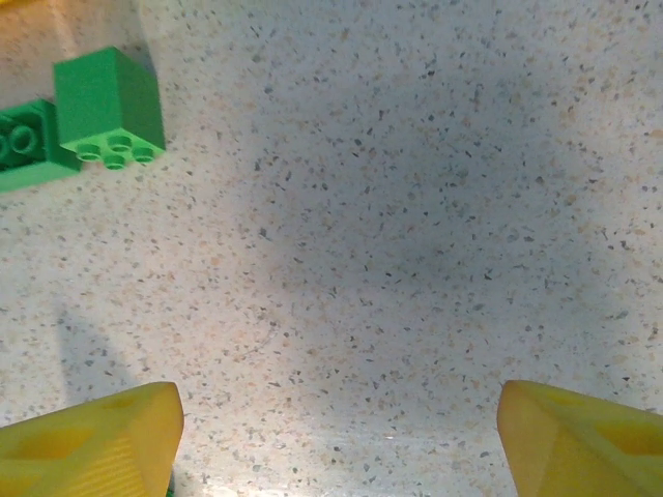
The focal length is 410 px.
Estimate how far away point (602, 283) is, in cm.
15.8
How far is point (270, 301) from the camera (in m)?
0.18
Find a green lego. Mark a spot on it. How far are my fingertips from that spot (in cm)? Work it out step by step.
Where the fingertips would meet: at (339, 403), depth ≈ 9.3 cm
Green lego: at (107, 97), depth ≈ 17.1 cm
Forward = object depth − fingertip depth = 17.1 − 9.3 = 7.8 cm
Right of the fingertips ≈ -9.8 cm
Down from the fingertips ≈ -10.1 cm
Distance = √(forward² + right² + down²) = √(7.8² + (-9.8)² + (-10.1)²) = 16.1 cm
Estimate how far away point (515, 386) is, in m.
0.09
